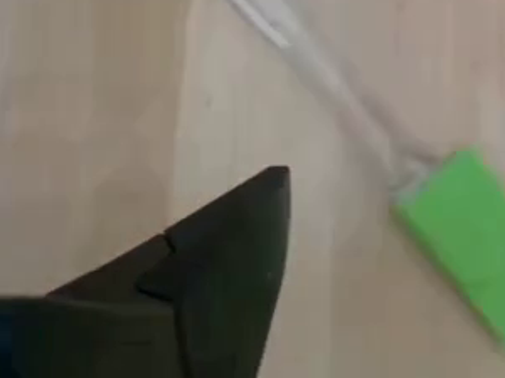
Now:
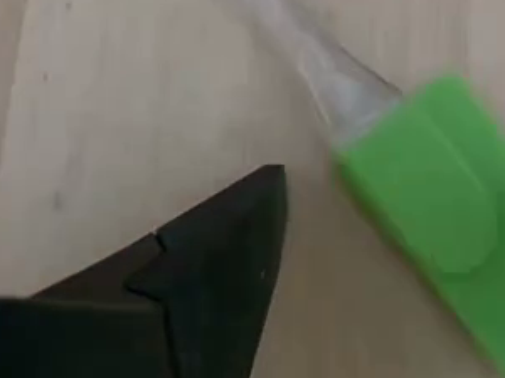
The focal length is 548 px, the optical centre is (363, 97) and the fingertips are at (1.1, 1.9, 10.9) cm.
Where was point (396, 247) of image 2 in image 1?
[436, 266]
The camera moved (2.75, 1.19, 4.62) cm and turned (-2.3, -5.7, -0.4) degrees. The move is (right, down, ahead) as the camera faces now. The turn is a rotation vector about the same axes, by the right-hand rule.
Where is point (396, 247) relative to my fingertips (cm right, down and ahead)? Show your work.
Match in image 1: (436, 266)
Lens distortion: small
Corrected for the turn = (436, 266) rotated by (2.3, 5.7, 0.4) degrees = (490, 246)
Shift in x = 490 − 396 = 94 px
Pixels from centre = 490 − 363 = 127 px
Depth = (focal length × move right − pixels from centre × move ahead) ÷ shift = (548 × 2.75 − 127 × 4.62) ÷ 94 = (1507 − 586.74) ÷ 94 = 920.26 ÷ 94 = 9.8 cm
Right of the camera = (x − centre x) × depth ÷ focal length = (396 − 363) × 9.8 ÷ 548 = 0.6 cm
Down from the camera = (y − centre y) × depth ÷ focal length = (247 − 97) × 9.8 ÷ 548 = 2.7 cm
From the fingertips = (right, down, depth) − fingertips = (0.6, 2.7, 9.8) − (1.1, 1.9, 10.9) = (-0.5, 0.8, -1.1) cm
Would closing now pinch that exact spot? yes
